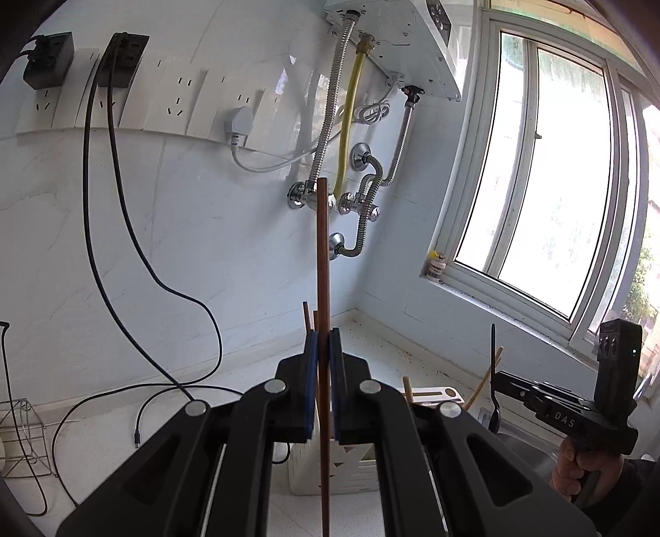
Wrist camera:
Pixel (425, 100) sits 565 millimetres from the camera.
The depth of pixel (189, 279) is 326 millimetres.
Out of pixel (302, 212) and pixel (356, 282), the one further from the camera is pixel (356, 282).
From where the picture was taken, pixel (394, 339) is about 718 millimetres away.
